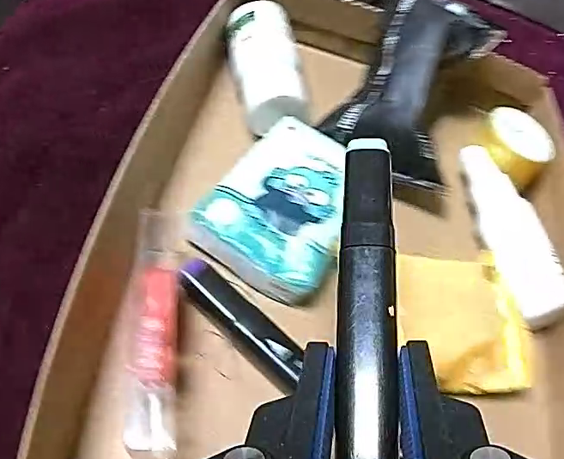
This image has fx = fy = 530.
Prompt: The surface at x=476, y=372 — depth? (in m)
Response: about 0.186 m

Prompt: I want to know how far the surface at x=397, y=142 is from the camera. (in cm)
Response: about 23.3 cm

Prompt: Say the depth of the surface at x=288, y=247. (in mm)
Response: about 195 mm

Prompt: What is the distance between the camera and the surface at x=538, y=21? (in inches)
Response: about 16.5 in

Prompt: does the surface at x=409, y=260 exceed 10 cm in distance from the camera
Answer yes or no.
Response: yes

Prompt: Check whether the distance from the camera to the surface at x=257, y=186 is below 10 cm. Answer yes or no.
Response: no

